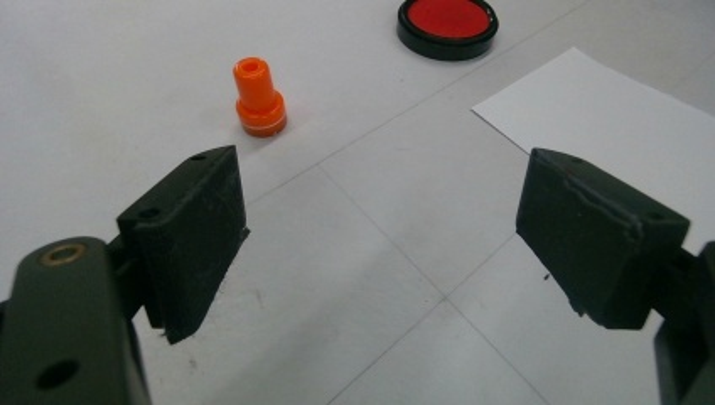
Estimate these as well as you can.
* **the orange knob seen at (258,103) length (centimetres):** 4.0
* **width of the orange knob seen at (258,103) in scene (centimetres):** 2.3
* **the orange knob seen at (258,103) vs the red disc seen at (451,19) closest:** orange knob
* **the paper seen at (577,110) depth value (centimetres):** 21.7
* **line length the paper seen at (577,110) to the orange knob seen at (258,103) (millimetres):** 184
